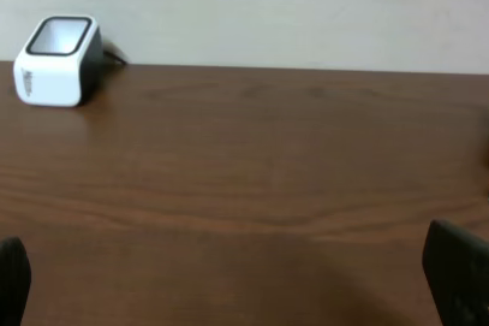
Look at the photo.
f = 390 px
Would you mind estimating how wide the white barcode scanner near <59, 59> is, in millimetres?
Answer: about 116mm
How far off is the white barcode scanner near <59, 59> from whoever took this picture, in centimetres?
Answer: about 48cm
